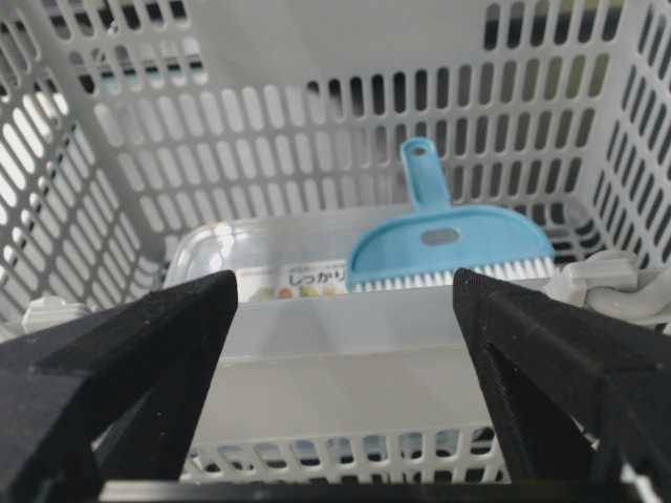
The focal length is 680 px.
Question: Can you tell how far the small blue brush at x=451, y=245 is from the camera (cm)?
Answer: Roughly 41.6 centimeters

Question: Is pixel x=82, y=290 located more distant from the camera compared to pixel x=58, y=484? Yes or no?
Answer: Yes

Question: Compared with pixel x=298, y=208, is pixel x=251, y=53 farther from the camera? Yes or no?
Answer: No

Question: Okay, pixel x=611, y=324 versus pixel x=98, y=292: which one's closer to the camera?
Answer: Pixel x=611, y=324

